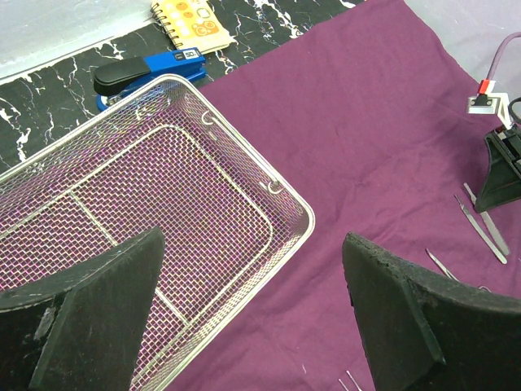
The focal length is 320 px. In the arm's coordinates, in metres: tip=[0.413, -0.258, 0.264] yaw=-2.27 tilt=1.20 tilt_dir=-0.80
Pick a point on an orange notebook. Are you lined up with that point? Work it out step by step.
Orange notebook: at (190, 24)
Where the gripper would land, going straight down: (201, 276)
Gap right in the picture: about -0.037 m
Gap up in the picture: about 0.357 m
Picture right, in the arm's axes = (cos(yaw), sin(yaw)) = (cos(-2.27), sin(-2.27)) = (-0.644, -0.765)
Picture up, in the arm's axes = (-sin(yaw), cos(yaw)) = (0.765, -0.644)
Move = gap right * picture right + gap up * picture up = -0.037 * (-0.644, -0.765) + 0.357 * (0.765, -0.644) = (0.297, -0.202) m
Target = tip + move = (0.413, -0.258) + (0.297, -0.202) = (0.710, -0.460) m
Length of the move = sqrt(0.297^2 + (-0.202)^2) = 0.359 m
Lined up (within 0.02 m)? 0.359 >= 0.02, so no
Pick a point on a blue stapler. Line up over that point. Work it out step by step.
Blue stapler: at (116, 79)
Where the gripper would land, going straight down: (201, 276)
Gap right in the picture: about -0.114 m
Gap up in the picture: about 0.214 m
Picture right, in the arm's axes = (cos(yaw), sin(yaw)) = (cos(-2.27), sin(-2.27)) = (-0.644, -0.765)
Picture up, in the arm's axes = (-sin(yaw), cos(yaw)) = (0.765, -0.644)
Move = gap right * picture right + gap up * picture up = -0.114 * (-0.644, -0.765) + 0.214 * (0.765, -0.644) = (0.237, -0.051) m
Target = tip + move = (0.413, -0.258) + (0.237, -0.051) = (0.650, -0.309) m
Length of the move = sqrt(0.237^2 + (-0.051)^2) = 0.242 m
Lined up to begin with (within 0.02 m)? 0.242 >= 0.02, so no
